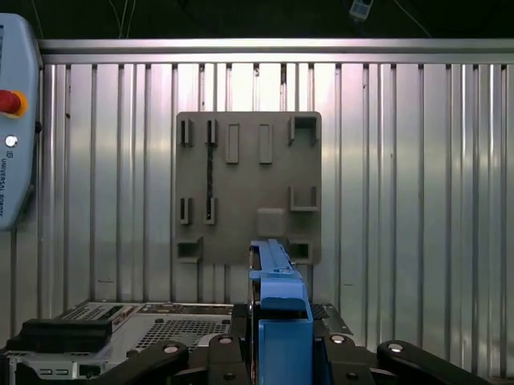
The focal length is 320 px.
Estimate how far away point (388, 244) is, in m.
0.458
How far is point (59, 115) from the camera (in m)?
0.465
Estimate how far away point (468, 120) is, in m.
0.457
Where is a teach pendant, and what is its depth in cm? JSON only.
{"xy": [12, 121], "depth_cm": 42.7}
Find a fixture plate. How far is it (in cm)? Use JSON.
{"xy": [250, 185], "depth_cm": 45.3}
